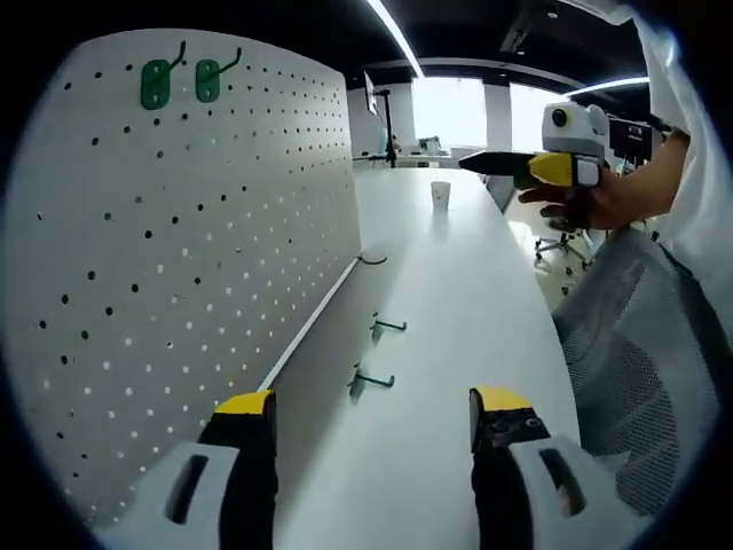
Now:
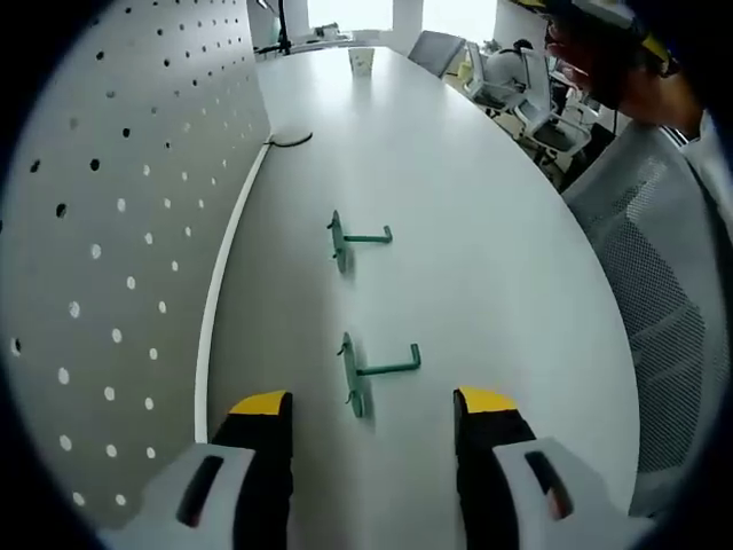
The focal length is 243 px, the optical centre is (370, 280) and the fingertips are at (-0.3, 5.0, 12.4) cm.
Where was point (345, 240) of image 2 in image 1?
[379, 323]
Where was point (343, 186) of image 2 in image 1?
[392, 296]
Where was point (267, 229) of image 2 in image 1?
[333, 320]
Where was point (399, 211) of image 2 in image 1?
[422, 315]
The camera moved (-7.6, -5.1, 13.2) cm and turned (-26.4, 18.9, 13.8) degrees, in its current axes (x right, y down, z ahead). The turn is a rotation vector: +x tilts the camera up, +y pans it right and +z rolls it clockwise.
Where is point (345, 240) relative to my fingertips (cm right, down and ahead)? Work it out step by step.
Match in image 1: (379, 323)
Lens distortion: small
Without the rotation = (379, 323) rotated by (26.4, -18.9, -13.8) degrees = (292, 215)
Parallax in x = 292 − 345 = -53 px
Pixels from centre = 292 − 370 = -78 px
Depth = (focal length × move right − pixels from centre × move ahead) / parallax = (243 × (-7.6) − (-78) × 13.2) / (-53) = (-1846.8 − (-1029.6)) / (-53) = -817.2 / (-53) = 15.4 cm
Right of the camera = (x − centre x) × depth / focal length = (345 − 370) × 15.4 / 243 = -1.6 cm
Down from the camera = (y − centre y) × depth / focal length = (240 − 280) × 15.4 / 243 = -2.5 cm
From the fingertips = (right, down, depth) − fingertips = (-1.6, -2.5, 15.4) − (-0.3, 5.0, 12.4) = (-1.3, -7.5, 3.0) cm
Would the fingertips close on that exact spot? no
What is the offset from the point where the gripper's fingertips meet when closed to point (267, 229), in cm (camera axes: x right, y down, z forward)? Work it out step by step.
Match in image 1: (333, 320)
Lens distortion: too large to triangulate
Depth ≈ 18.1 cm
Right of the camera ≈ -8.3 cm
Down from the camera ≈ -4.1 cm
From the fingertips = (right, down, depth) − fingertips = (-8.3, -4.1, 18.1) − (-0.3, 5.0, 12.4) = (-8.0, -9.1, 5.7) cm
Would the fingertips close on that exact spot? no
